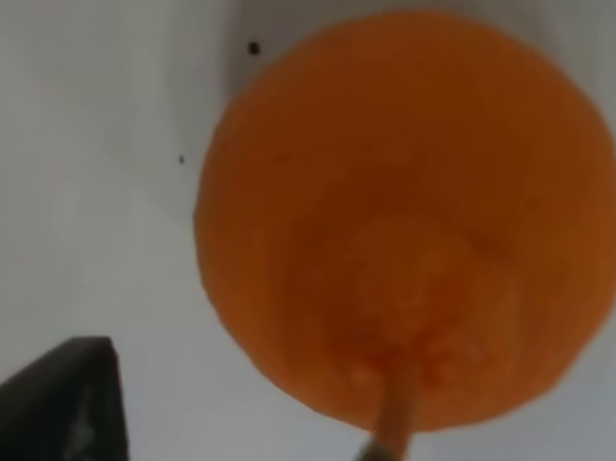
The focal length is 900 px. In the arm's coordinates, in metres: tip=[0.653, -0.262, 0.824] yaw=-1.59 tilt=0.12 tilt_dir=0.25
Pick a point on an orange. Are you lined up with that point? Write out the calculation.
Orange: at (412, 219)
Spot straight below the gripper: (465, 342)
Error right in the image ≈ -0.008 m
Error up in the image ≈ 0.017 m
Image right, in the arm's axes = (cos(yaw), sin(yaw)) = (cos(-1.59), sin(-1.59)) = (-0.019, -1.000)
Image up, in the arm's axes = (-sin(yaw), cos(yaw)) = (1.000, -0.019)
Move = error right · image right + error up · image up = -0.008 · (-0.019, -1.000) + 0.017 · (1.000, -0.019) = (0.017, 0.008) m
New position = tip + move = (0.653, -0.262) + (0.017, 0.008) = (0.670, -0.254) m
Distance to move = √(0.017² + 0.008²) = 0.019 m
Lined up (within 0.02 m)? 0.019 < 0.02, so yes
